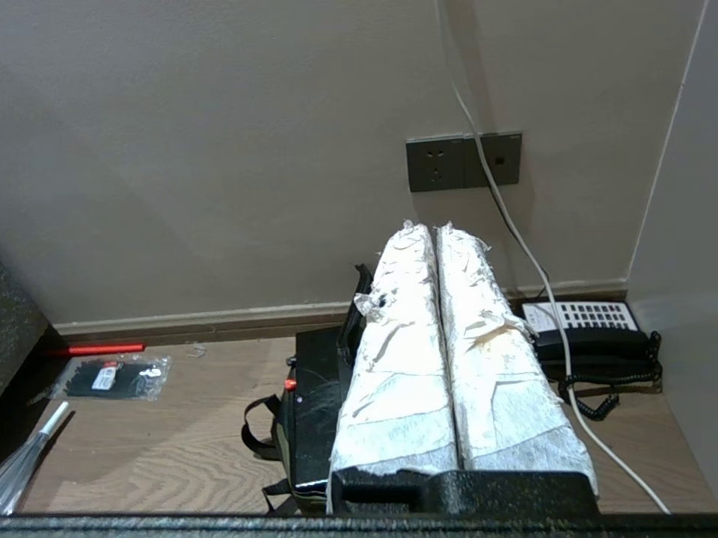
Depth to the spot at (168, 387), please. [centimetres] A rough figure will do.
The camera is separated from the spot at (168, 387) by 96 cm.
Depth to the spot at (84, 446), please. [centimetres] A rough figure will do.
The z-distance from the camera to the spot at (84, 446) is 89 cm.
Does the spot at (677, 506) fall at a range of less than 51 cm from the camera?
no
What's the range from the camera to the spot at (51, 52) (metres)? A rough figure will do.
The distance from the camera to the spot at (51, 52) is 0.66 m.
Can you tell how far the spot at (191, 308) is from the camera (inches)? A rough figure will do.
Measured from the camera, the spot at (191, 308) is 39 in away.
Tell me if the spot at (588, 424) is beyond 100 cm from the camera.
no
